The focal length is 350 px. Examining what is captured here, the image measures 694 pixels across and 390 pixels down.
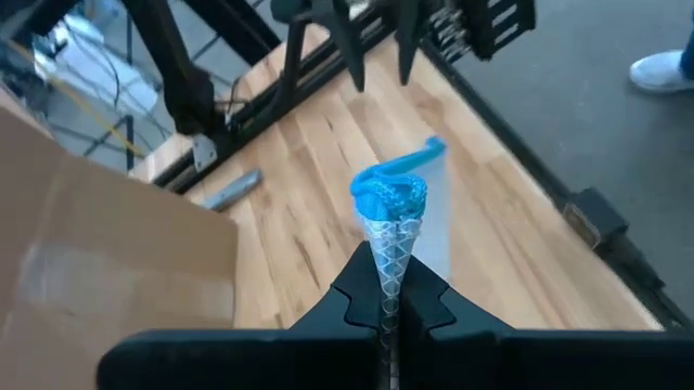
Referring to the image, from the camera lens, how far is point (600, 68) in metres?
1.096

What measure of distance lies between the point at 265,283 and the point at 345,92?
1.092 ft

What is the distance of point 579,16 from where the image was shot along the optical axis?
1.197 metres

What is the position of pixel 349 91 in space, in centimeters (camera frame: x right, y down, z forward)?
(0.0, -17.8, 58.7)

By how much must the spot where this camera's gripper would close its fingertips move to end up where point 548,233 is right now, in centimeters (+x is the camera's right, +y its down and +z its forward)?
(19.7, 1.8, 25.5)

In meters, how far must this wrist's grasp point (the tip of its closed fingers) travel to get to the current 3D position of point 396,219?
0.034

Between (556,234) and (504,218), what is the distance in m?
0.053

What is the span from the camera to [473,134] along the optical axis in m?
0.448

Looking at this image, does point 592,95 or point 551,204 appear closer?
point 551,204

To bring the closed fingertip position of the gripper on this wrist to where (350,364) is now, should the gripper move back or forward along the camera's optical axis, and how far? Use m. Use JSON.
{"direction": "back", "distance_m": 0.074}

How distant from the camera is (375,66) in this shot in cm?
57.9

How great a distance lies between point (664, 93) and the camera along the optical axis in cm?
98.1

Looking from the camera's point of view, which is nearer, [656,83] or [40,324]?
[40,324]

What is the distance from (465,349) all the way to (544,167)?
406mm

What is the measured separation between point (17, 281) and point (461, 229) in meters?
0.435

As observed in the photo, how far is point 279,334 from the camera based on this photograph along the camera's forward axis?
35 millimetres

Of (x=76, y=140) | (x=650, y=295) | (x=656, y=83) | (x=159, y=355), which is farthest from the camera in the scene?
(x=76, y=140)

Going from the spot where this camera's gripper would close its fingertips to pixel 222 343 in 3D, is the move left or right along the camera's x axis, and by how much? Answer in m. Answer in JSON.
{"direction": "left", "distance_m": 0.023}

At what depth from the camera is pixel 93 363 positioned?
0.341 metres

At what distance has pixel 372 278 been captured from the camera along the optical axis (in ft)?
0.254

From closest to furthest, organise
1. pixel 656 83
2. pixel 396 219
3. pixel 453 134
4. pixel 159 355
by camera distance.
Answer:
1. pixel 159 355
2. pixel 396 219
3. pixel 453 134
4. pixel 656 83

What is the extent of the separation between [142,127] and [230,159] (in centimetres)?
216.3

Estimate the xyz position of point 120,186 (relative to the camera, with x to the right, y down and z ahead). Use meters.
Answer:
(-0.272, -0.013, 0.414)

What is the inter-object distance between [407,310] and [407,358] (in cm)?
1.2

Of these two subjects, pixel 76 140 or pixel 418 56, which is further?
pixel 76 140

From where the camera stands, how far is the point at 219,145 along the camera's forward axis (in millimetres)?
648

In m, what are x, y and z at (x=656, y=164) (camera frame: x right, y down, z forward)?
(0.817, -0.090, 0.925)
